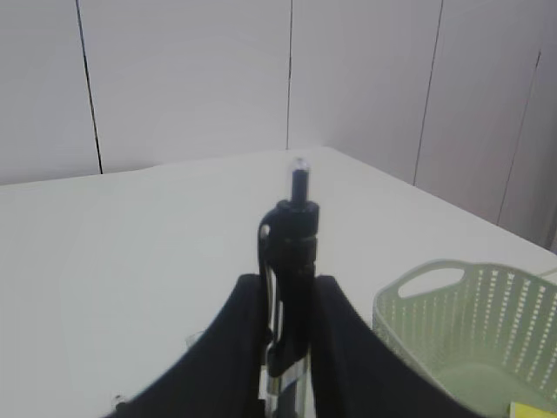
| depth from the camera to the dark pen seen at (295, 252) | 11 cm |
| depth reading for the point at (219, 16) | 79 cm |
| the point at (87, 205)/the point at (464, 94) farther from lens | The point at (464, 94) |
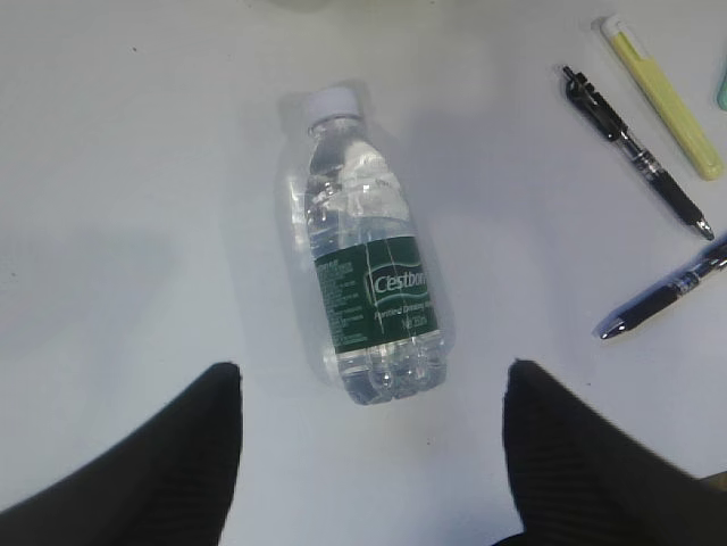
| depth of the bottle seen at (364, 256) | 29 cm |
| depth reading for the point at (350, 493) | 33 cm |
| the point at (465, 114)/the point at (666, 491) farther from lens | The point at (465, 114) |
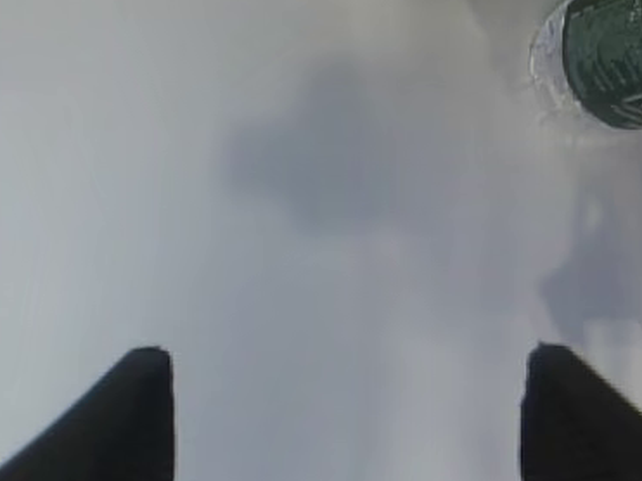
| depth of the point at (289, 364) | 31 cm |
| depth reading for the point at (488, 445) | 34 cm |
